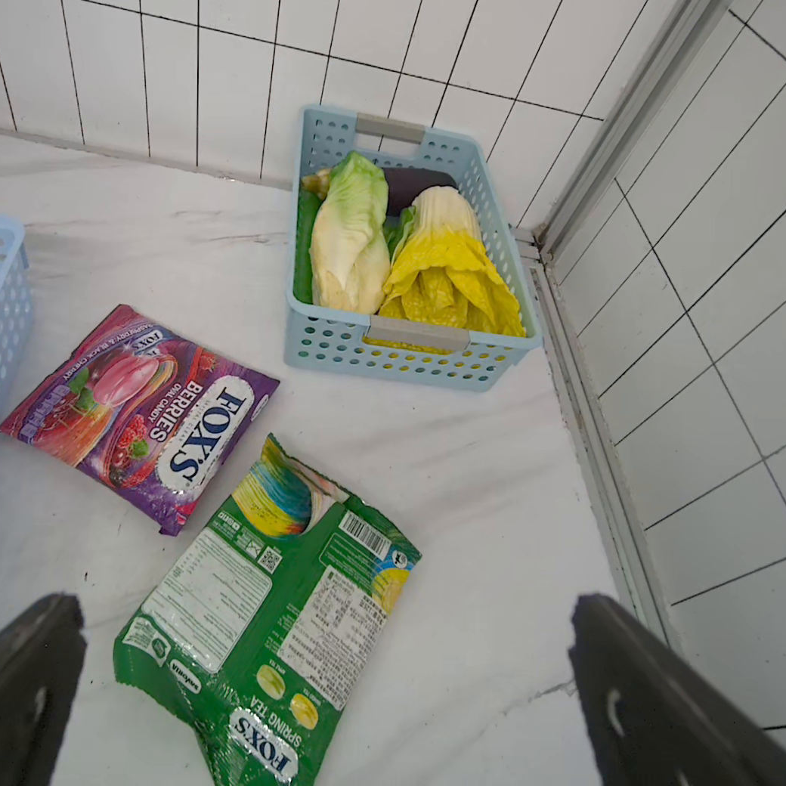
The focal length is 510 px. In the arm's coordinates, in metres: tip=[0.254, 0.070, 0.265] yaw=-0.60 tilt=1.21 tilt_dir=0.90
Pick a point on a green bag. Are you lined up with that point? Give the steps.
Green bag: at (264, 617)
Where the gripper would land, going straight down: (242, 757)
Error right in the picture ≈ 0.005 m
Error up in the picture ≈ 0.063 m
Picture right, in the arm's axes = (cos(yaw), sin(yaw)) = (cos(-0.60), sin(-0.60)) = (0.825, -0.565)
Picture up, in the arm's axes = (-sin(yaw), cos(yaw)) = (0.565, 0.825)
Move = error right × picture right + error up × picture up = 0.005 × (0.825, -0.565) + 0.063 × (0.565, 0.825) = (0.040, 0.049) m
New position = tip + move = (0.254, 0.070) + (0.040, 0.049) = (0.294, 0.119) m
Distance to move = √(0.040² + 0.049²) = 0.063 m
Lined up (within 0.02 m)? 0.063 ≥ 0.02, so no
